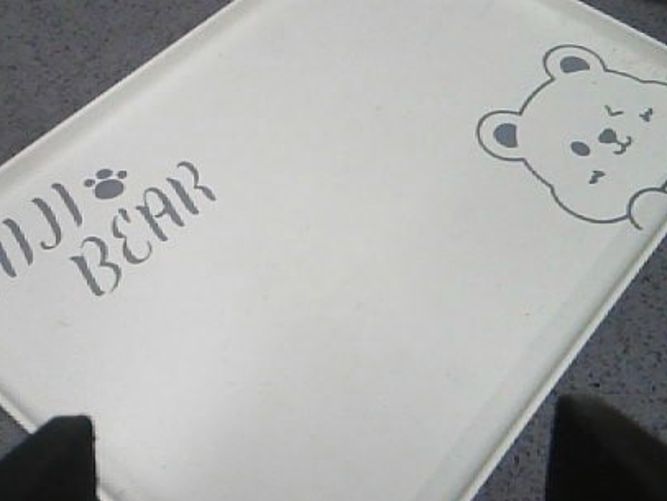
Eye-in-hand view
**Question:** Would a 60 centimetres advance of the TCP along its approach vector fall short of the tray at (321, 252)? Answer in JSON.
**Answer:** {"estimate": false}

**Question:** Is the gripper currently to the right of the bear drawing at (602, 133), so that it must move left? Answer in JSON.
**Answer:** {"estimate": false}

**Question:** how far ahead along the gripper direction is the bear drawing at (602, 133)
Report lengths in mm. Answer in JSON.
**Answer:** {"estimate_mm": 324}

